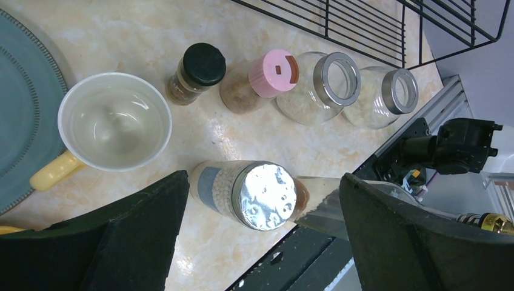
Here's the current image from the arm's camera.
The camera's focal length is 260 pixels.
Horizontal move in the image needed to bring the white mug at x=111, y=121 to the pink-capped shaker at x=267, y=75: right.
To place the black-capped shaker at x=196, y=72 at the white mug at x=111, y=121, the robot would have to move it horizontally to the left in the image.
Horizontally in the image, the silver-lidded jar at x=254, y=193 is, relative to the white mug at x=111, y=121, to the right.
